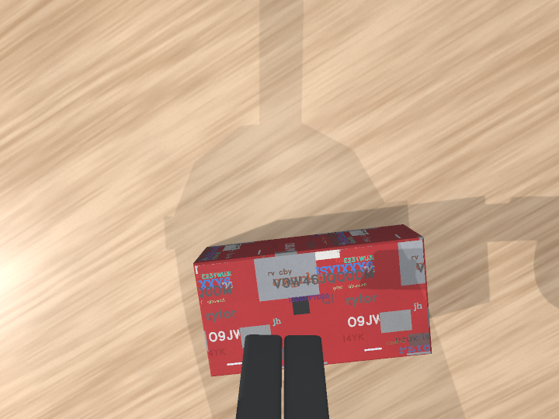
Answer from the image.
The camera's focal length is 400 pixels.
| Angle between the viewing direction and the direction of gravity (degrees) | 9 |
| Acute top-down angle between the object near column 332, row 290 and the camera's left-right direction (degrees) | 7 |
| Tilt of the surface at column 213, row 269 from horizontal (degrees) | 0 |
